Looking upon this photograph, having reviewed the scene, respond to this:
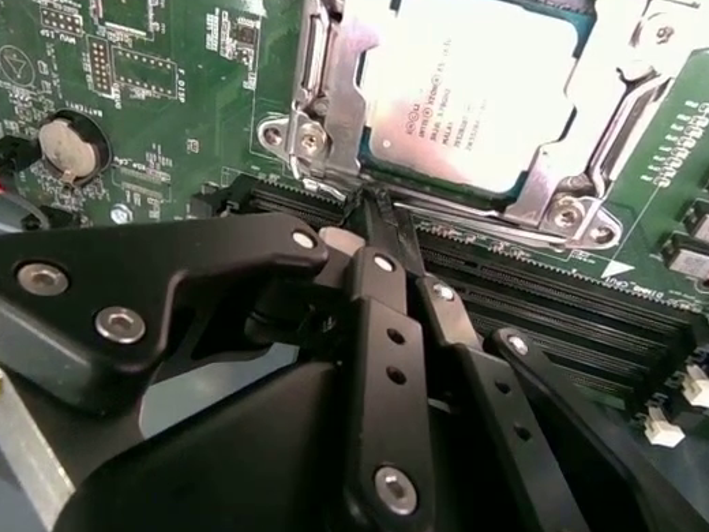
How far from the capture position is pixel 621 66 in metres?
0.117

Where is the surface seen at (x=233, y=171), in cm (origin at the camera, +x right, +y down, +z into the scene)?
(-3.7, -2.9, 16.6)

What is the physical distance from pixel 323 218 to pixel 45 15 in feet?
0.323

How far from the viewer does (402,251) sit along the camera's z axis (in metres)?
0.140

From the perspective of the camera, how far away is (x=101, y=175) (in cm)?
18.0

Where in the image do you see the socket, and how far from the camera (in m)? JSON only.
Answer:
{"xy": [317, 141], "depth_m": 0.145}

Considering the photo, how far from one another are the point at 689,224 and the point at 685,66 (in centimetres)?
4.0

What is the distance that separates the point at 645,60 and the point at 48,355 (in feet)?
0.411

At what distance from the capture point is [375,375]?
81 mm

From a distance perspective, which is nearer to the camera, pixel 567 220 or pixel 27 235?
pixel 27 235

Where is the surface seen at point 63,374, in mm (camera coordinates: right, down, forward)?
(-37, 14, 67)

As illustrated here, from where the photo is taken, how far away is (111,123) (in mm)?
166

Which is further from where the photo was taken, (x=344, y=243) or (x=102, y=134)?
(x=102, y=134)

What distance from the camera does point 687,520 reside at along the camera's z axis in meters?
0.088

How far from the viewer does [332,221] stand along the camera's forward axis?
164mm

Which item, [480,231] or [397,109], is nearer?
[397,109]

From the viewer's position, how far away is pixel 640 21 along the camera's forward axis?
0.111 metres
